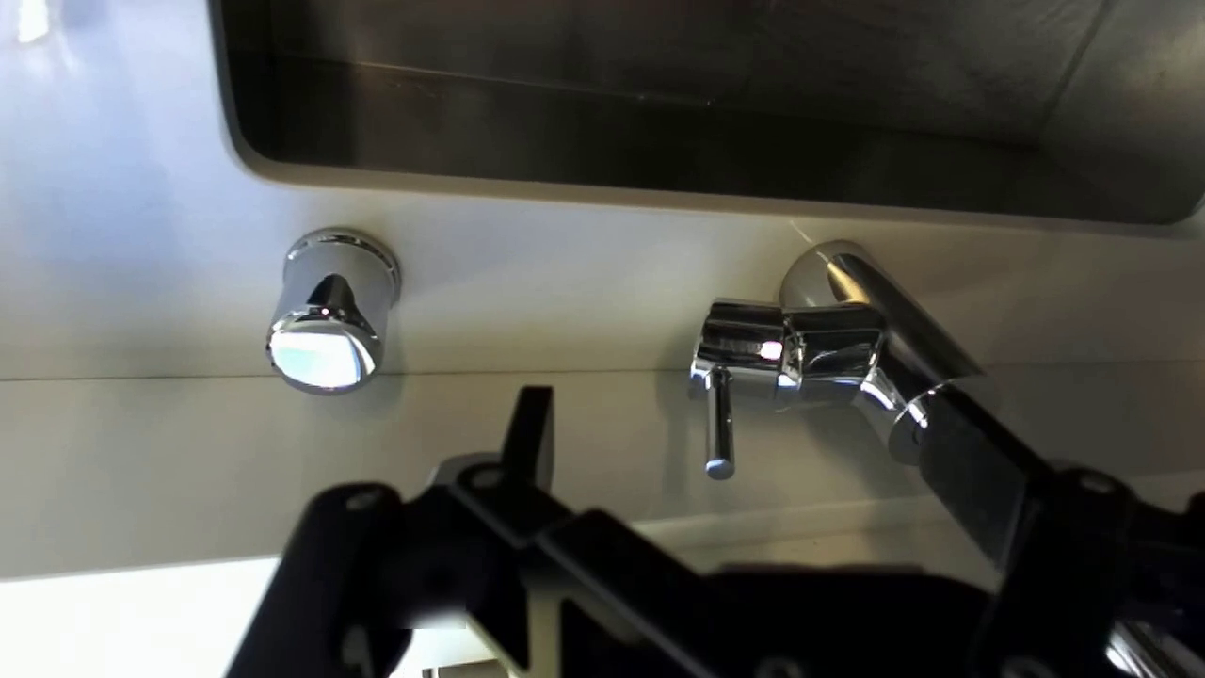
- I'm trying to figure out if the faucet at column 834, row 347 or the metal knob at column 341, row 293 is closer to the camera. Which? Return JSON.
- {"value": "metal knob"}
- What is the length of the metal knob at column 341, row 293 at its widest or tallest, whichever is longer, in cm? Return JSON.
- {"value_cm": 6.9}
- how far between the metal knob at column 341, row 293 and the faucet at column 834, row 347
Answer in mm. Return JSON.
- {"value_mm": 203}
